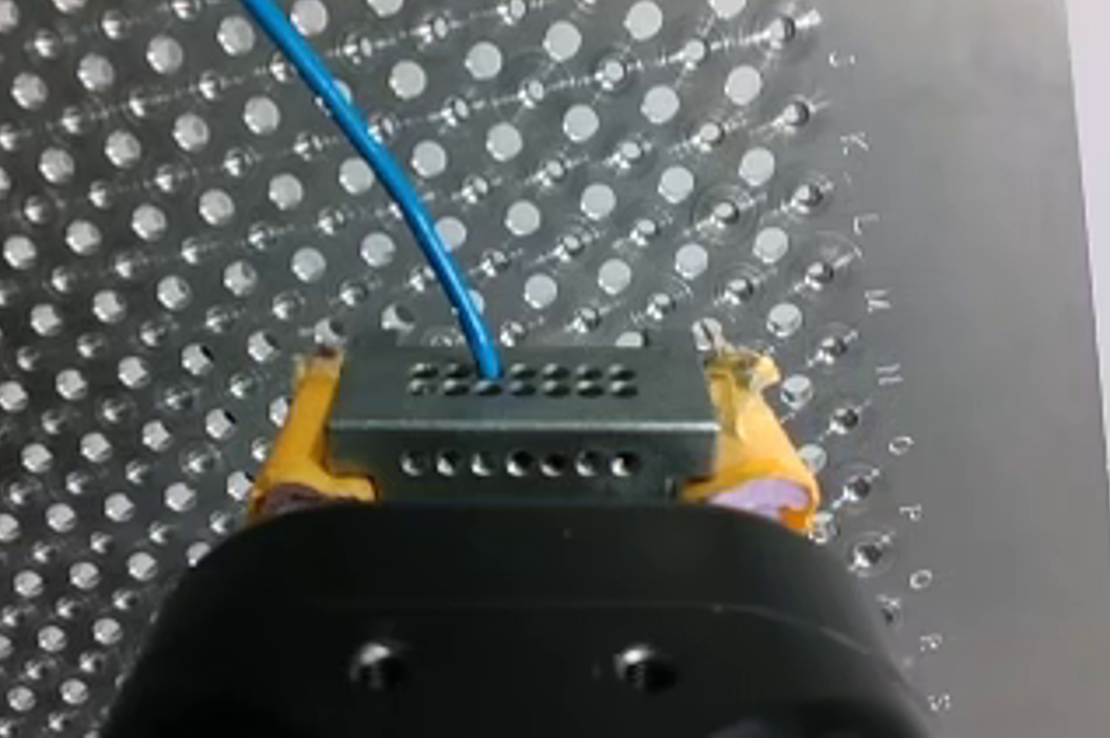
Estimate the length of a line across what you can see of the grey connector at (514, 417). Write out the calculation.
Actual size ~ 4.3 cm
Edge pixels: (327, 417), (716, 417)
Apparent size = 716 - 327 = 389 px
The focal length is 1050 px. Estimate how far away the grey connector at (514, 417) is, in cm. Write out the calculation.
Depth = focal length * actual size / apparent size = 1050 * 4.3 / 389 = 11.6 cm
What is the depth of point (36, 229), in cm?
29.1
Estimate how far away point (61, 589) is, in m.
0.328
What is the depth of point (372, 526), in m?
0.086
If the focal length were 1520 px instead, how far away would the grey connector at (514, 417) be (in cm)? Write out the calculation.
Depth = focal length * actual size / apparent size = 1520 * 4.3 / 389 = 16.8 cm
